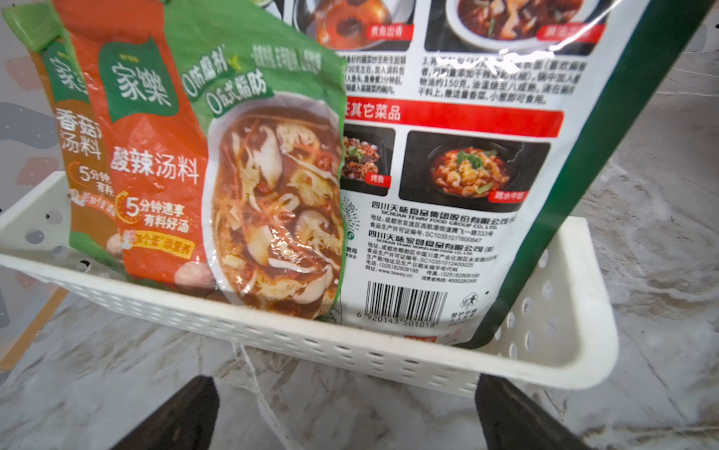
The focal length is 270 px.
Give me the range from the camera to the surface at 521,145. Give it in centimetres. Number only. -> 9.2
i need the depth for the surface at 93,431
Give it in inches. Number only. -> 5.8
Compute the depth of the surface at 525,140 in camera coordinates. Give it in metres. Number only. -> 0.091
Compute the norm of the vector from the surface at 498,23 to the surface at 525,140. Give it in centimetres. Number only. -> 3.3
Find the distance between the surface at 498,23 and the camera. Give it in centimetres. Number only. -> 8.1
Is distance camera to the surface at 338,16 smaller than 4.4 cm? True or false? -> False
